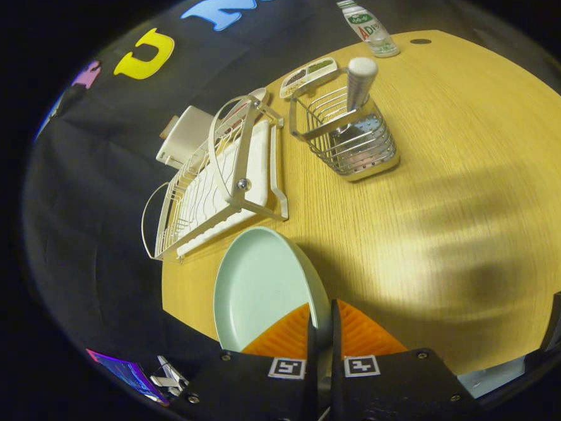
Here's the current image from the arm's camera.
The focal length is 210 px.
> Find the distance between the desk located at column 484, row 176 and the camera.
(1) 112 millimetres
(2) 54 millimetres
1
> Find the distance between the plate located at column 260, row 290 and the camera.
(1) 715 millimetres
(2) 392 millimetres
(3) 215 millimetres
3
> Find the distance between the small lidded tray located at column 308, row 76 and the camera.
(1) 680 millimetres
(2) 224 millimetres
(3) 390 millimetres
3
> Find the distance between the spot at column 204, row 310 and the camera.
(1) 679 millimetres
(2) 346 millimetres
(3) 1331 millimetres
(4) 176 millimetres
2
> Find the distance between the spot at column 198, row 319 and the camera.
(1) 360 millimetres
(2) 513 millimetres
1
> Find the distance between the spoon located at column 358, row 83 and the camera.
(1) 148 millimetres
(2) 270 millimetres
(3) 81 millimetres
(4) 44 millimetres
3
